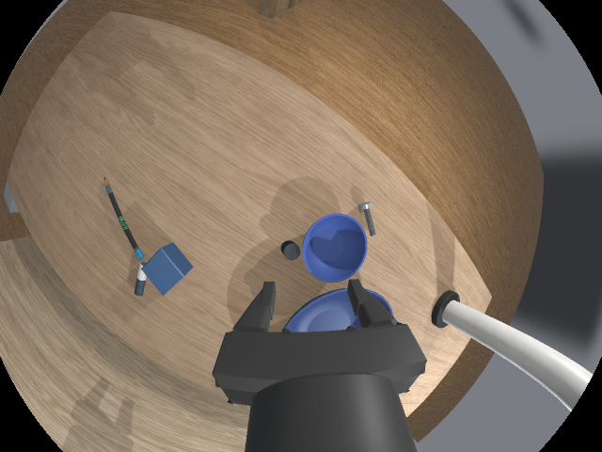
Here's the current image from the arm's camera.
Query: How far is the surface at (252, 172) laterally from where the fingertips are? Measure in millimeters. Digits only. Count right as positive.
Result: -69
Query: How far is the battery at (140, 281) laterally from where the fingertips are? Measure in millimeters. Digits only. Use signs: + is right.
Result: -229
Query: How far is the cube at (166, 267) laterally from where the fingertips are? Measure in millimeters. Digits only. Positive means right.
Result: -162
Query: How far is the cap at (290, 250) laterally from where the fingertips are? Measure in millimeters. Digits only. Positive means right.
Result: -20
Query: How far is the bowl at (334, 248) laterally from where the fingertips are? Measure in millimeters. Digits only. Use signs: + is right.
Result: +41
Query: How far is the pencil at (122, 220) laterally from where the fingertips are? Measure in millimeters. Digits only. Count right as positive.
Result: -255
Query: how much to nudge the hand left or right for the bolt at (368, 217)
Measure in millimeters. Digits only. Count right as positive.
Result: +91
